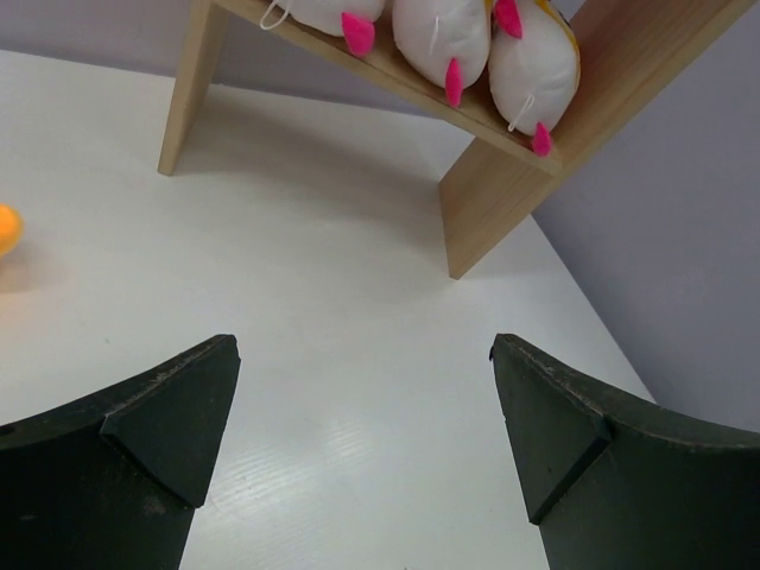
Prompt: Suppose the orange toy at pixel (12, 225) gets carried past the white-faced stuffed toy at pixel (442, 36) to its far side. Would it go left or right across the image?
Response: right

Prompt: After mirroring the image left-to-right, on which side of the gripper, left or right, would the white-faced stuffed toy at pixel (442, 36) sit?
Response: left

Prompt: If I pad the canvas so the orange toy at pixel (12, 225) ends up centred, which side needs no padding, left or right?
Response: right

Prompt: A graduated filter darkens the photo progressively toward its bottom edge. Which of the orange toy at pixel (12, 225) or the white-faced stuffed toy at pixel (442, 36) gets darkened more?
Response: the orange toy

